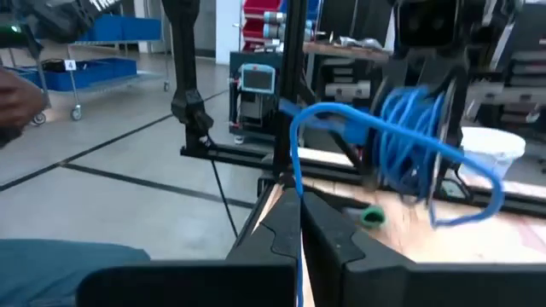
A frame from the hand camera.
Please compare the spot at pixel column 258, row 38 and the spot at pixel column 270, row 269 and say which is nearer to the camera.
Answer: spot at pixel column 270, row 269
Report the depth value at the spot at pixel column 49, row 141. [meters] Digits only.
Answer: 2.46
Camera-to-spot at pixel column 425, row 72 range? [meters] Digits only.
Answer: 0.20
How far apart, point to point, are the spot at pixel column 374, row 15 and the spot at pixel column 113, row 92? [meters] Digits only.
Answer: 3.89
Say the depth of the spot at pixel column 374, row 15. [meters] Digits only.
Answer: 3.68
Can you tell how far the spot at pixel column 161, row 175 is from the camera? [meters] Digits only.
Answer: 2.09
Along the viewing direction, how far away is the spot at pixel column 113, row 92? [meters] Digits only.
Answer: 4.11
